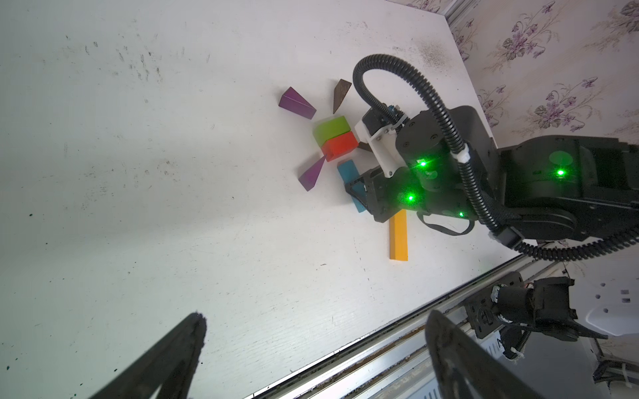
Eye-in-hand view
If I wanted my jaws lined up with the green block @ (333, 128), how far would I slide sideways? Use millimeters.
33 right
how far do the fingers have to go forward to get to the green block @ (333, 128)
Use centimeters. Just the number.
34.7
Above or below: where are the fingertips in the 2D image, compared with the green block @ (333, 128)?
below
